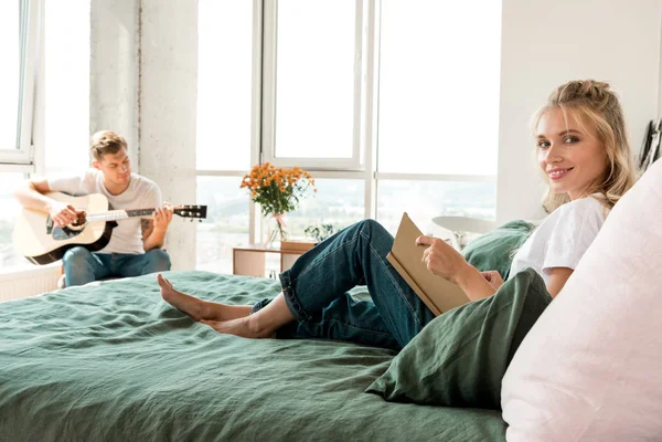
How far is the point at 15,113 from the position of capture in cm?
423

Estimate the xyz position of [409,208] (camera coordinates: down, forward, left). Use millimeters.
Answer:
(-91, 4984, -563)

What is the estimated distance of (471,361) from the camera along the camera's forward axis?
3.99ft

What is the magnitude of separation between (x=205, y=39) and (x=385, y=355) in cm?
427

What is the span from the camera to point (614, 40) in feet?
12.4

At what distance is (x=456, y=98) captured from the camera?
4738 mm

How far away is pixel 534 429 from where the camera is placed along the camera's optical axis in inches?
39.4

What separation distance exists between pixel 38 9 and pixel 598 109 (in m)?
3.64

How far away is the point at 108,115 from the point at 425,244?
12.0ft

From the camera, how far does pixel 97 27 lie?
4602 mm

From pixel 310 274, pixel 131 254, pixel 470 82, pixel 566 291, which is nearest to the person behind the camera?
pixel 566 291

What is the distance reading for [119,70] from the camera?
15.9ft

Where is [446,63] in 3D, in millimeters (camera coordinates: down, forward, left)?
(-1071, 4758, -785)

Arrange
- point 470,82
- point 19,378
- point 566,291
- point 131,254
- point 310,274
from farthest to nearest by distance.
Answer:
point 470,82
point 131,254
point 310,274
point 19,378
point 566,291

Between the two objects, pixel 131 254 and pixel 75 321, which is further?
pixel 131 254

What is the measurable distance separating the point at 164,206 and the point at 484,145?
2150 mm

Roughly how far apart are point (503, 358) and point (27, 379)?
0.97m

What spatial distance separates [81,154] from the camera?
4.60m

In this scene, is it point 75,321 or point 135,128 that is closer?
point 75,321

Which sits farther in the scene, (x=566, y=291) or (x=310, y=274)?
(x=310, y=274)

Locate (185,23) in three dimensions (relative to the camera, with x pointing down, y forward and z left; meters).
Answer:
(-1.49, 5.29, 1.10)

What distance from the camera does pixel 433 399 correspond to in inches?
50.6

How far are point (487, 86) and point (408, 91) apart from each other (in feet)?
1.78
